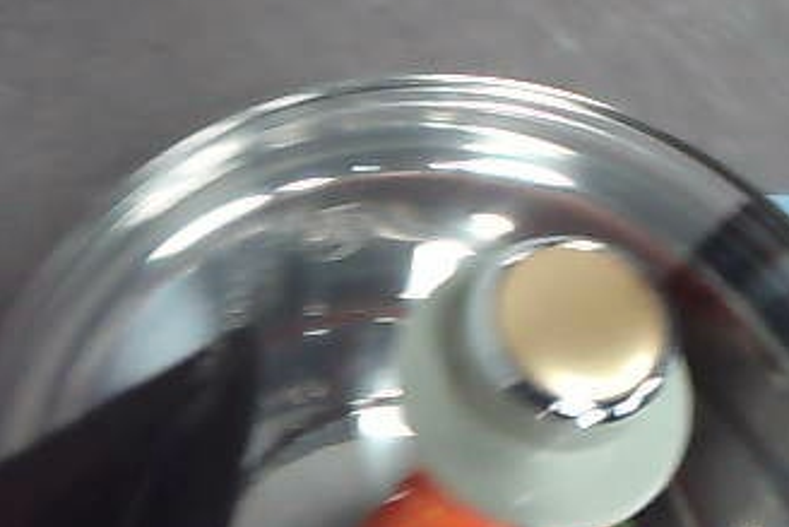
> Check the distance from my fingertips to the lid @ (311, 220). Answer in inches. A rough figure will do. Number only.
8
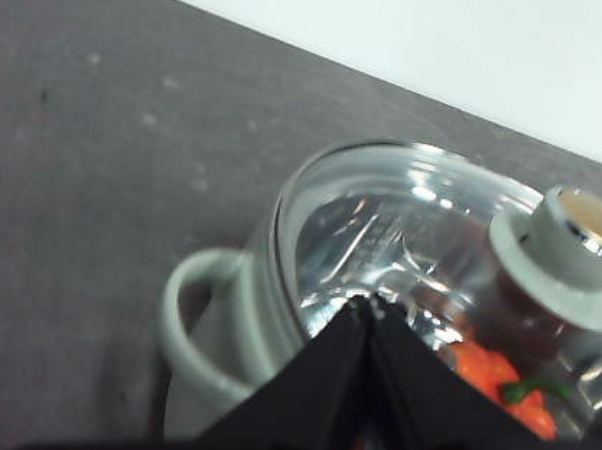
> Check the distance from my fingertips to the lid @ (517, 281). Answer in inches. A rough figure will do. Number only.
6
